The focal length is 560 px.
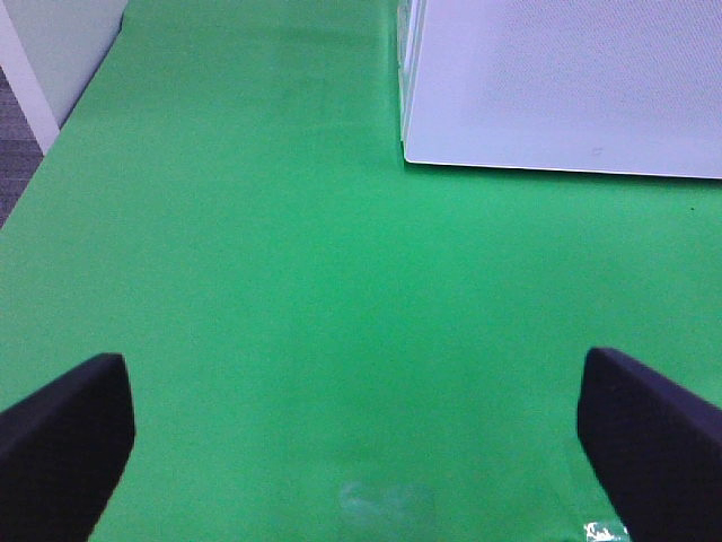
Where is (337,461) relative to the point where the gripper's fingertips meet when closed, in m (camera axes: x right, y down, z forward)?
(-0.013, 0.107, 0.240)

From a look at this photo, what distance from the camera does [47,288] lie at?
44.5 centimetres

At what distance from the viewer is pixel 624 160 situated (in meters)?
0.533

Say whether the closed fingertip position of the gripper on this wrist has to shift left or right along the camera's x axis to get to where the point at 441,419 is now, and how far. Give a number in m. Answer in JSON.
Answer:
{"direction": "right", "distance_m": 0.057}

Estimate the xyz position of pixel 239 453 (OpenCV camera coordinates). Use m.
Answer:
(-0.077, 0.134, 0.362)

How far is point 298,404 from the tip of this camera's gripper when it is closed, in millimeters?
279

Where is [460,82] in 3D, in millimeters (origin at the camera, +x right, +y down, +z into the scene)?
(85, -137, 468)

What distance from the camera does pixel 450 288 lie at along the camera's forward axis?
1.505 feet

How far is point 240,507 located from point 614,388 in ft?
0.961

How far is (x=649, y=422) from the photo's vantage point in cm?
9.7

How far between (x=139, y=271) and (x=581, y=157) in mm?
412

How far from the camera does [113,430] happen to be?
0.111 meters

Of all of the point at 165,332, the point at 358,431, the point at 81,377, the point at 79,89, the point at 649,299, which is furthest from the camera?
the point at 79,89

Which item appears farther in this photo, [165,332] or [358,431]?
[165,332]

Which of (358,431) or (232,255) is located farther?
(232,255)

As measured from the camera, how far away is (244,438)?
368 millimetres

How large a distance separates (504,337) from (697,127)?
271 millimetres

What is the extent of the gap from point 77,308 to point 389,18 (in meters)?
0.552

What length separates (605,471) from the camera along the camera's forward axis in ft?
0.370

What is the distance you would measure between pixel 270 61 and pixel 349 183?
238 millimetres

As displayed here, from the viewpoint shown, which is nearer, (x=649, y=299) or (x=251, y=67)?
(x=649, y=299)

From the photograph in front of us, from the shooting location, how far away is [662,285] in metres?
0.469

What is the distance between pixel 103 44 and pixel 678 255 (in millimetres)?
672

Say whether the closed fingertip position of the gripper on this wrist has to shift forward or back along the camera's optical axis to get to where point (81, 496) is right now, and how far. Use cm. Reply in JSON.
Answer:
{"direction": "back", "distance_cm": 2.1}

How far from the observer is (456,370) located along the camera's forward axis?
1.338ft

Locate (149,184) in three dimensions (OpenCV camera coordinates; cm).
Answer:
(-19.8, -5.8, 52.9)

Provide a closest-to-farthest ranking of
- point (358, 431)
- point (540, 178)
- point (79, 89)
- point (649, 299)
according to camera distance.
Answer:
point (358, 431), point (649, 299), point (540, 178), point (79, 89)
